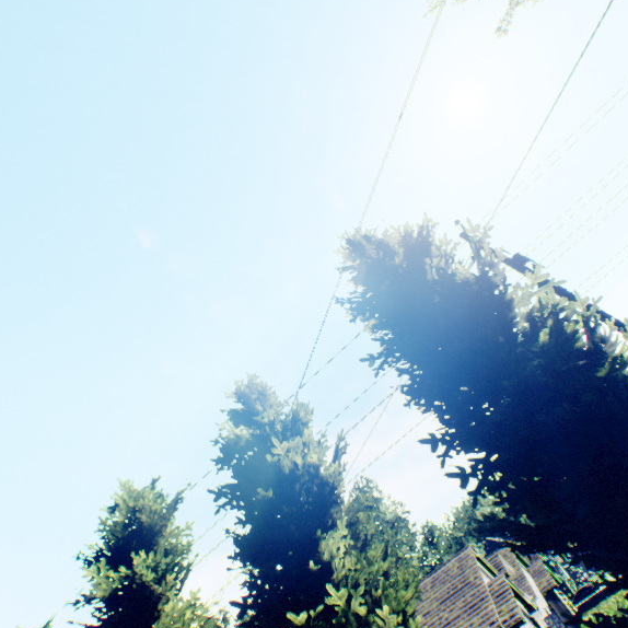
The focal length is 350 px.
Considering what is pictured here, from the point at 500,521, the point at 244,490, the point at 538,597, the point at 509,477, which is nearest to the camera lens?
the point at 509,477

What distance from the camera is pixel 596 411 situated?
517 centimetres

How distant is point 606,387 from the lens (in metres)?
5.05

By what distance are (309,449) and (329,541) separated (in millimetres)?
1946

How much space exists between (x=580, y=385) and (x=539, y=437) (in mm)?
921

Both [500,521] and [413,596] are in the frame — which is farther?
[413,596]

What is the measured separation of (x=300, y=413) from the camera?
949 centimetres

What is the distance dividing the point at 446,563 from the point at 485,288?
28.6 metres

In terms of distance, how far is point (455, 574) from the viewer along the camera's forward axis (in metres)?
25.2

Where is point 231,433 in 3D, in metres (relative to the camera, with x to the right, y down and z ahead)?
(-2.10, 3.04, 8.84)

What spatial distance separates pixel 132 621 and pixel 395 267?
11.4 meters

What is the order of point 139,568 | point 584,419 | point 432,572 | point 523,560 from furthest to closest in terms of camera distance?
point 523,560 > point 432,572 > point 139,568 > point 584,419

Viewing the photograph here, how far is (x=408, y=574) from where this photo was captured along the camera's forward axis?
723 cm

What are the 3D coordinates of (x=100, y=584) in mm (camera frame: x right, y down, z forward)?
(-5418, 6854, 8721)

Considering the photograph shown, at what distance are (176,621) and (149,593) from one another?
1012mm

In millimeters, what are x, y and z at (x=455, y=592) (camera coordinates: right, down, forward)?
(9689, 19040, 23940)

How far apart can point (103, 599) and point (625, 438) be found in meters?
11.8

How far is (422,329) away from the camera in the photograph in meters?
6.90

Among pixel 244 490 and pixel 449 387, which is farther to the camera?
pixel 244 490

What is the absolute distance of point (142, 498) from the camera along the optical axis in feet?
37.5

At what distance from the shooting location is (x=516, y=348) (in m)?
6.88

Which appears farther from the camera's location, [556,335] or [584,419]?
[556,335]

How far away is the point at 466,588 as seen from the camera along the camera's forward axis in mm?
23564
